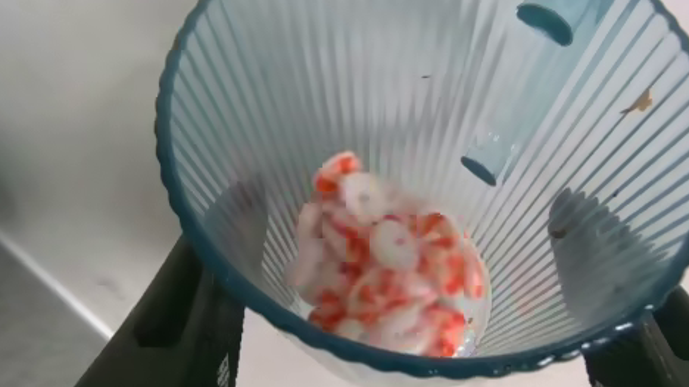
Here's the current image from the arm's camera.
1. Which is closer: the point at x=30, y=243, the point at x=18, y=96?
point at x=18, y=96
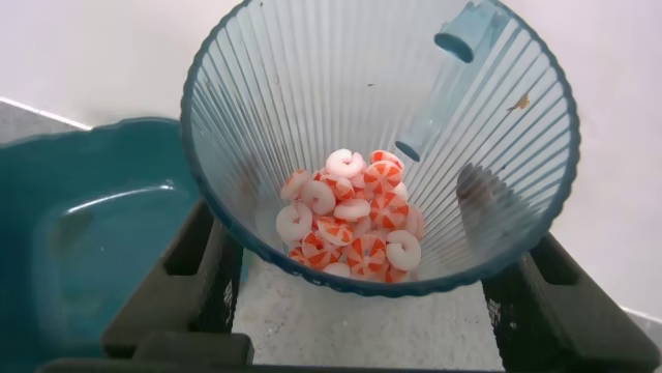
2. Which is closer: the teal basin at x=83, y=249, the point at x=565, y=278?
point at x=565, y=278
